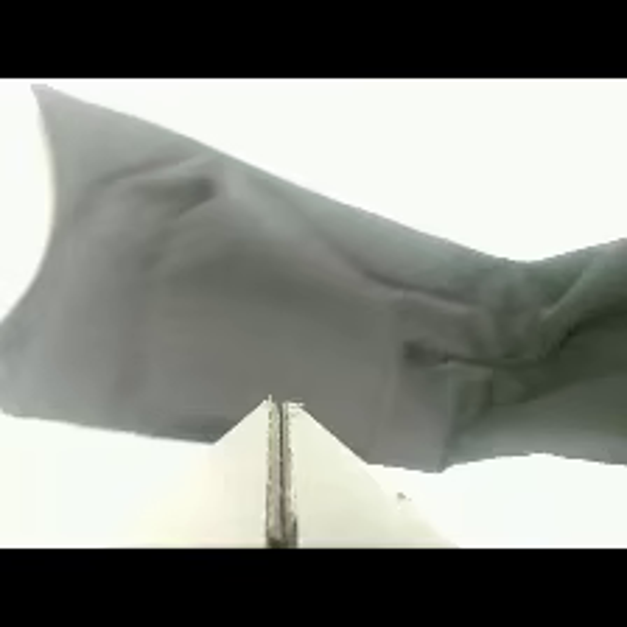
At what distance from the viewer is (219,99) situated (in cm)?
37.1

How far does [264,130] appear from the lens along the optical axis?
15.22 inches

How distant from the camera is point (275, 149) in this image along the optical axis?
39.1cm

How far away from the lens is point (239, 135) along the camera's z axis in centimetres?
37.9

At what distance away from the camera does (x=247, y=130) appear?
15.02 inches

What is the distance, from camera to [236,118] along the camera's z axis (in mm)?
378
